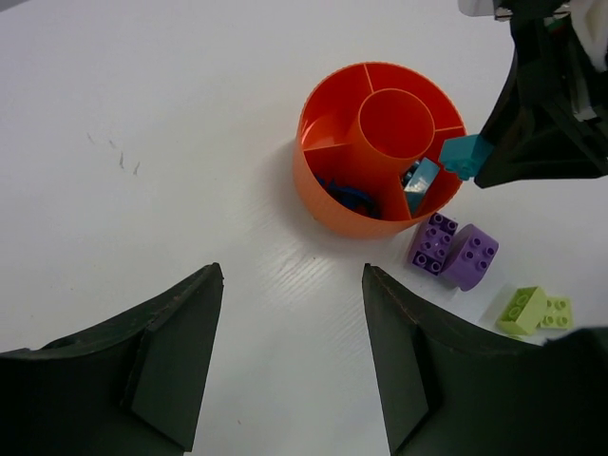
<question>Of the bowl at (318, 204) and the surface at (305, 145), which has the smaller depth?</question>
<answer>bowl at (318, 204)</answer>
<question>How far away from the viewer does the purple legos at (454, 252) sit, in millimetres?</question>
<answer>369</answer>
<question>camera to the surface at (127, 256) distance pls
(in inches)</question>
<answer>13.7</answer>
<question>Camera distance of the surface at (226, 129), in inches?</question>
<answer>15.5</answer>
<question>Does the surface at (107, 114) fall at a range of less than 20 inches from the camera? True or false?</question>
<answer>true</answer>
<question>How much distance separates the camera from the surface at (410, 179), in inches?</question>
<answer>13.5</answer>
